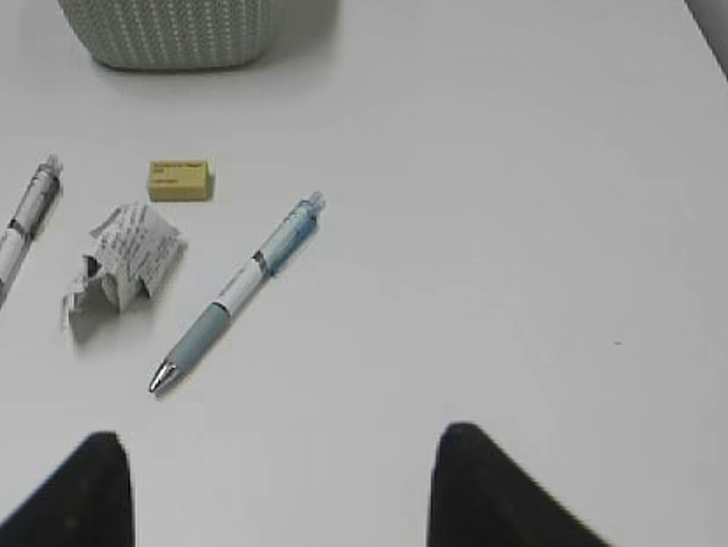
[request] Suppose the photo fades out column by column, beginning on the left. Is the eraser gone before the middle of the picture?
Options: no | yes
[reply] yes
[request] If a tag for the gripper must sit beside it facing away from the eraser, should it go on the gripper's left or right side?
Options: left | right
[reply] right
